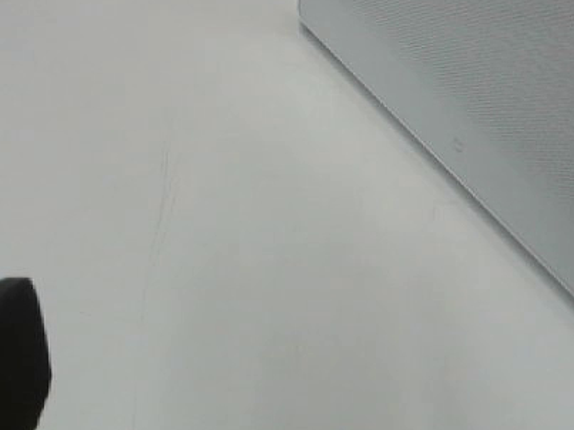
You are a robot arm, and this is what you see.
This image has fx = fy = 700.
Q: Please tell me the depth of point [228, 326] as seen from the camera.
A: 15.6 inches
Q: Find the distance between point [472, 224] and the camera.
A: 17.4 inches
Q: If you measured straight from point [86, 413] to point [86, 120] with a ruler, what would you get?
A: 7.8 inches
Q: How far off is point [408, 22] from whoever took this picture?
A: 16.7 inches
